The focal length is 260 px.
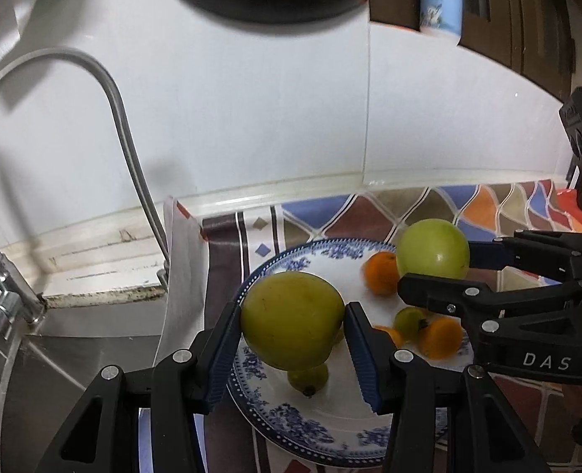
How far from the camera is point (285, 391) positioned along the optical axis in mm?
156

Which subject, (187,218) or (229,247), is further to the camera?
(229,247)

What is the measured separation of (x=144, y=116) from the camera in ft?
0.693

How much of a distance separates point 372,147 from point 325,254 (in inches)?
5.58

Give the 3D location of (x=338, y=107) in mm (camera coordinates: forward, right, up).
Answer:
(249, 51, 139)

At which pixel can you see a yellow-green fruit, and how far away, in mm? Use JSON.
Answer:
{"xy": [291, 320], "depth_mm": 94}

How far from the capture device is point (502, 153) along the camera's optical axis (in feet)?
1.041

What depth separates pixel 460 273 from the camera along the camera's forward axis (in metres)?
0.125

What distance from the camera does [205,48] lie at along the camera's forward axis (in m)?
0.185

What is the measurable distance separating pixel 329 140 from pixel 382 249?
133 millimetres

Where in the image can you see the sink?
[66, 359]

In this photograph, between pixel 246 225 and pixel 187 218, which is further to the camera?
pixel 246 225

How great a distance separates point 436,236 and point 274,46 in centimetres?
21.9

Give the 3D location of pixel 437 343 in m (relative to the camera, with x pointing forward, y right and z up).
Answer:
(0.155, 0.109, -0.078)

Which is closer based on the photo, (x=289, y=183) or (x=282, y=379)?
(x=282, y=379)

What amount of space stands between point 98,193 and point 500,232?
0.557 metres

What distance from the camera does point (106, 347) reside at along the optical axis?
0.667ft

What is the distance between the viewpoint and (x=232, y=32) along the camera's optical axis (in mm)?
181

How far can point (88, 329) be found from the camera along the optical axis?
217 millimetres
